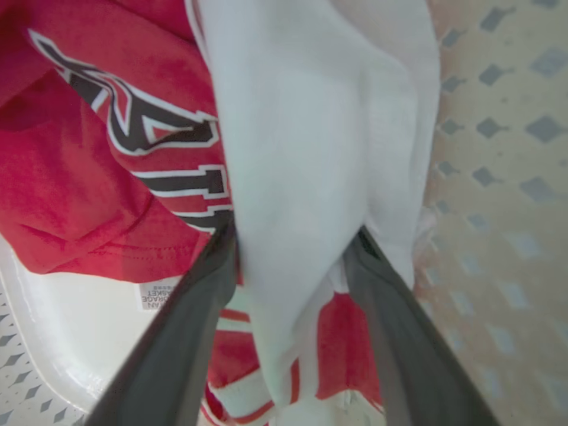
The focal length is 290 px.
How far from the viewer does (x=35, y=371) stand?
150 mm

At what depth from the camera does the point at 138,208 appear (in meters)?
0.125

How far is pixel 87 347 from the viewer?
0.170 meters

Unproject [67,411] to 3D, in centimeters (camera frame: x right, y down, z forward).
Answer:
(-12.1, 11.1, 15.7)

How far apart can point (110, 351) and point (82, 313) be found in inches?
1.15

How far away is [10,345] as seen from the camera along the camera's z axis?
0.140 m

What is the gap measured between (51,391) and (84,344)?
0.027 m

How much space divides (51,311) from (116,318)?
0.035 metres

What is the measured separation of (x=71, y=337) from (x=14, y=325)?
3.1 cm

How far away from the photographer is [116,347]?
17.1cm

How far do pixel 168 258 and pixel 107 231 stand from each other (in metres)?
0.029

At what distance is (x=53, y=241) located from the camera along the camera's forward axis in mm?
125

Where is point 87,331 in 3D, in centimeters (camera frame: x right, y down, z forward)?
(-11.5, 7.0, 16.8)

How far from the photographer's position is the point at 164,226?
0.131 m

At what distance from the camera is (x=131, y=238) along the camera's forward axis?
0.134 m

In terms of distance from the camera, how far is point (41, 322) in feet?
0.503

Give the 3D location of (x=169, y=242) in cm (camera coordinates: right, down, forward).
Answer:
(-5.3, 1.4, 13.4)
